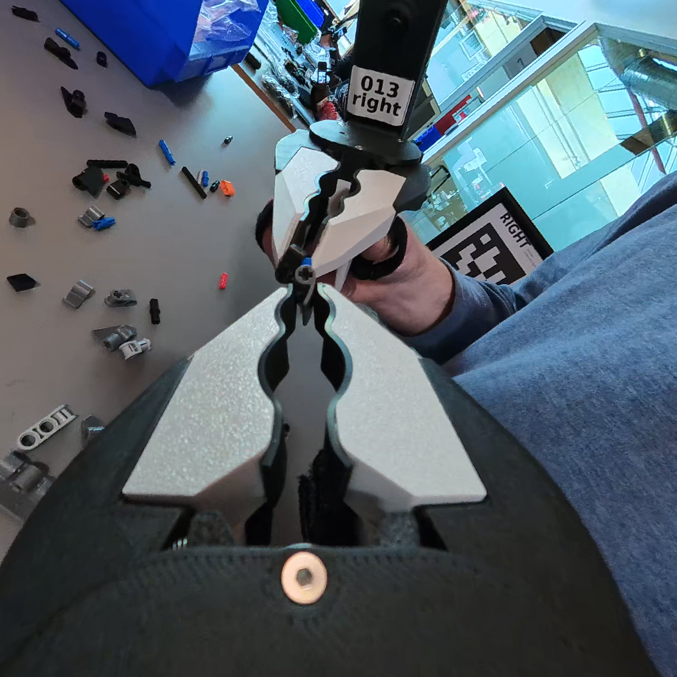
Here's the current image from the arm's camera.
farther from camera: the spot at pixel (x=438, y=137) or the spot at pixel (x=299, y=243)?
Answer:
the spot at pixel (x=438, y=137)
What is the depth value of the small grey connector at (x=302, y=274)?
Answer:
around 14.0 cm
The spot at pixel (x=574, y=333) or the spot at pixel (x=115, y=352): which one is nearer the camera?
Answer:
the spot at pixel (x=115, y=352)
